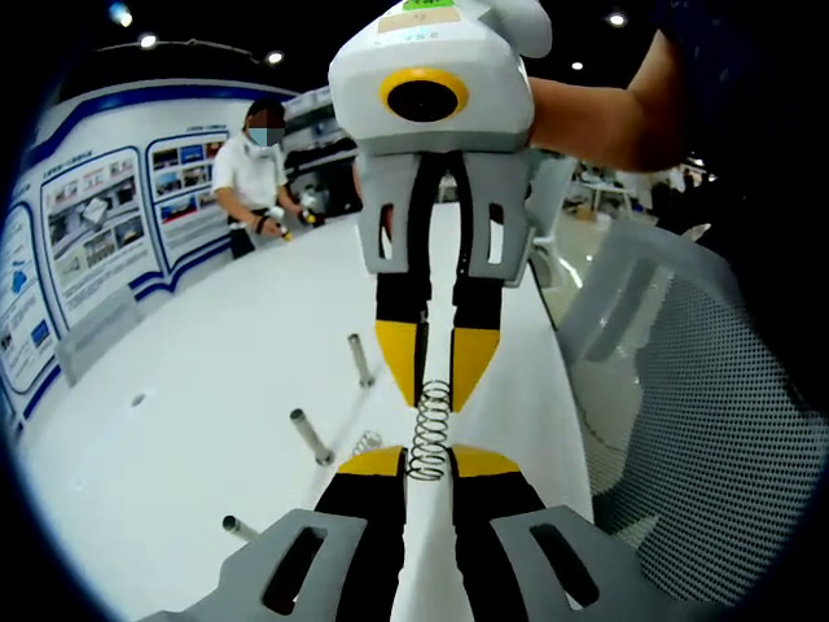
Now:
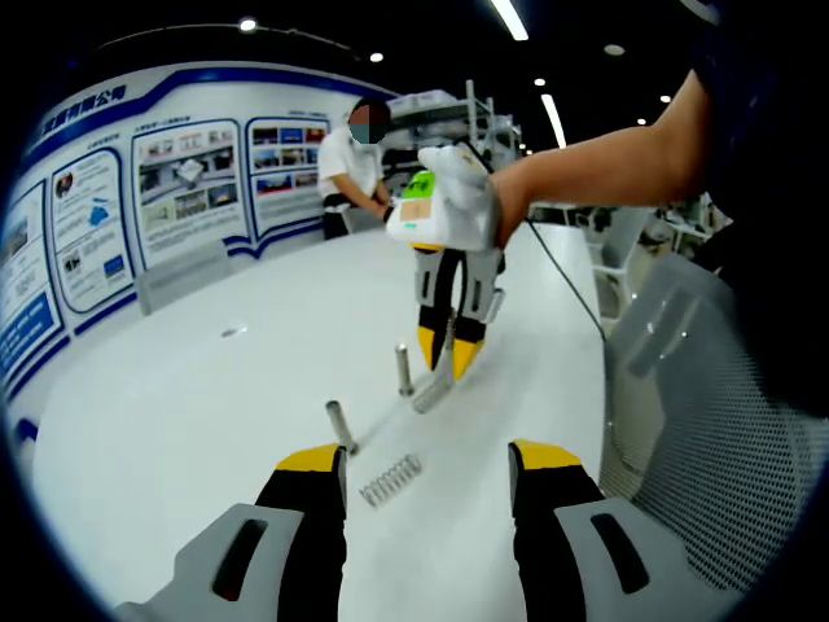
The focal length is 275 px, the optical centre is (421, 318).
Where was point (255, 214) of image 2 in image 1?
[164, 245]
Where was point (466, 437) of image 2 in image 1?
[413, 511]
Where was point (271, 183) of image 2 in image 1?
[175, 208]
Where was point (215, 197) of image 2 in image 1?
[122, 235]
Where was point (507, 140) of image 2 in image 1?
hidden
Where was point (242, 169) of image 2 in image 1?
[146, 198]
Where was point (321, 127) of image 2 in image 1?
[221, 139]
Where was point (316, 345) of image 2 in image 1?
[219, 404]
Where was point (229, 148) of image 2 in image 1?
[131, 178]
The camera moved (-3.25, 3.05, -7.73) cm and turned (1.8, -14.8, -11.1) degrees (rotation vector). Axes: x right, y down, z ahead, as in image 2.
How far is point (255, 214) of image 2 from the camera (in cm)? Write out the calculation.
Match in image 1: (164, 245)
Lens distortion: too large to triangulate
Estimated depth ≈ 187.3 cm
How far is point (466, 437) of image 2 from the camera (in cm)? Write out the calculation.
Match in image 1: (413, 511)
Lens distortion: too large to triangulate
Estimated depth ≈ 22.7 cm
